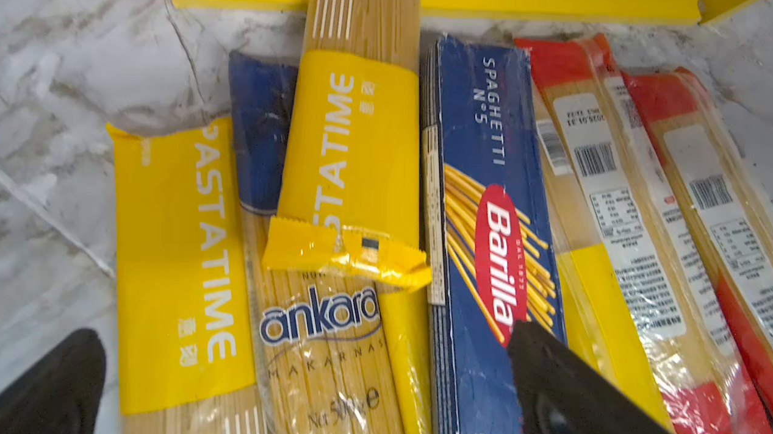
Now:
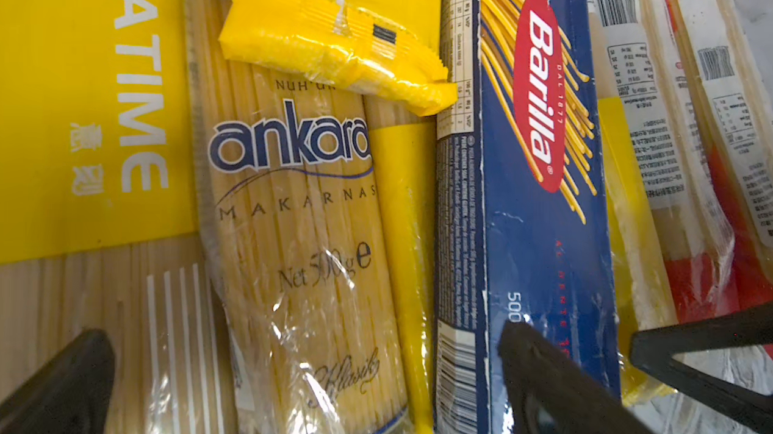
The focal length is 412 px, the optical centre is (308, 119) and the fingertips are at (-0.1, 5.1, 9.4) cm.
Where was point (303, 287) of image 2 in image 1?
[326, 427]
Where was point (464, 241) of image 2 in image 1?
[443, 391]
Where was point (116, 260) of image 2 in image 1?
[206, 407]
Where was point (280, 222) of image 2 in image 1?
[308, 379]
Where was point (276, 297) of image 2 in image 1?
out of view
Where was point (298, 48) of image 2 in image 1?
[311, 262]
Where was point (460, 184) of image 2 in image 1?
[438, 346]
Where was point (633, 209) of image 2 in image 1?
[617, 346]
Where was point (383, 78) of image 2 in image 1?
[371, 274]
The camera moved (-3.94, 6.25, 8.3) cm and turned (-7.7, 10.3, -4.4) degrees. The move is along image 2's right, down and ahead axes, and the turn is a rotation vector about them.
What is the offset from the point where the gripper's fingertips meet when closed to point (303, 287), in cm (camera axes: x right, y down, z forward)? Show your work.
In image 1: (326, 427)
Lens distortion: small
Corrected for the turn = (326, 427) rotated by (7.7, -10.3, 4.4) degrees = (233, 349)
Disparity in x = 233 - 303 = -70 px
Pixels from centre = 233 - 308 = -75 px
Depth = (focal length × move right - pixels from centre × move ahead) / disparity = (412 × (-3.94) - (-75) × 8.3) / (-70) = (-1623.28 - (-622.5)) / (-70) = -1000.78 / (-70) = 14.3 cm
Right of the camera ≈ -0.2 cm
Down from the camera ≈ 5.4 cm
Offset = (right, down, depth) - fingertips = (-0.2, 5.4, 14.3) - (-0.1, 5.1, 9.4) = (-0.1, 0.3, 4.9) cm
Between the fingers? no
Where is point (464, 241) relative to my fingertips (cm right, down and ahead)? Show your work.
In image 1: (443, 391)
Lens distortion: small
Corrected for the turn = (443, 391) rotated by (7.7, -10.3, 4.4) degrees = (341, 315)
Disparity in x = 341 - 464 = -123 px
Pixels from centre = 341 - 308 = 33 px
Depth = (focal length × move right - pixels from centre × move ahead) / disparity = (412 × (-3.94) - 33 × 8.3) / (-123) = (-1623.28 - 273.9) / (-123) = -1897.18 / (-123) = 15.4 cm
Right of the camera ≈ 5.8 cm
Down from the camera ≈ 4.2 cm
Offset = (right, down, depth) - fingertips = (5.8, 4.2, 15.4) - (-0.1, 5.1, 9.4) = (5.9, -0.9, 6.0) cm
Between the fingers? no
